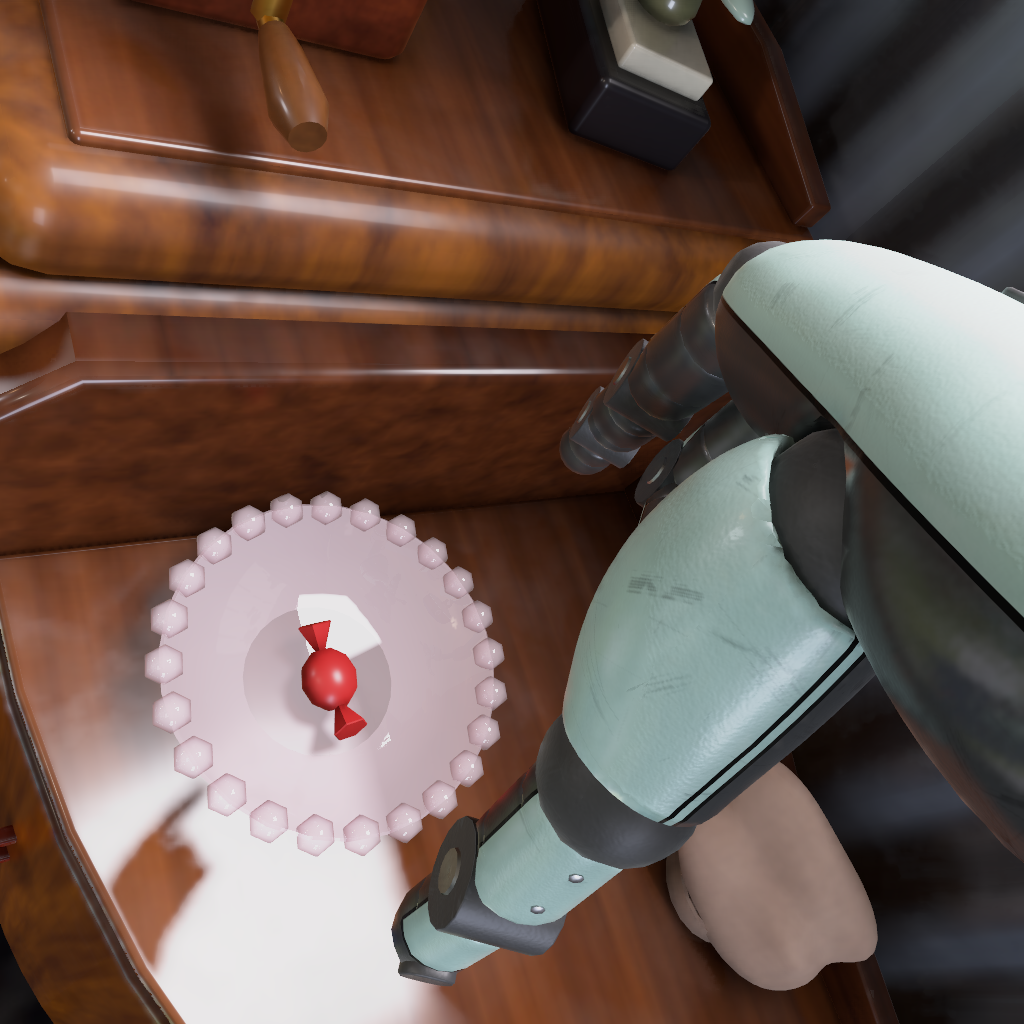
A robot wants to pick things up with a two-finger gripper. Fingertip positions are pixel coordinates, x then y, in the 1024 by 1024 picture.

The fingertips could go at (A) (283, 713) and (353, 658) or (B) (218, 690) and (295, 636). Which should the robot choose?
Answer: A

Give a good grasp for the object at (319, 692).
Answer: [[280, 714], [360, 663]]

